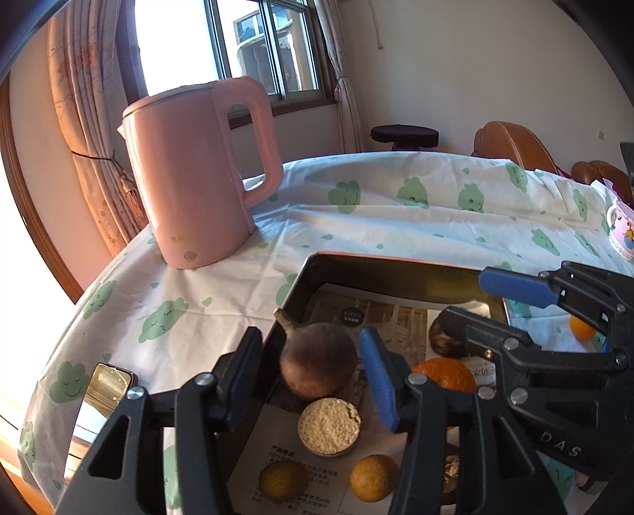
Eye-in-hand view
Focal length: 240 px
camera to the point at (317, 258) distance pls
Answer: 0.190 meters
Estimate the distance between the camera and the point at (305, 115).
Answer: 1.539 meters
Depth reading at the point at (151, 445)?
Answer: 0.047 meters
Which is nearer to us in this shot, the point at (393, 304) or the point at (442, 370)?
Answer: the point at (442, 370)
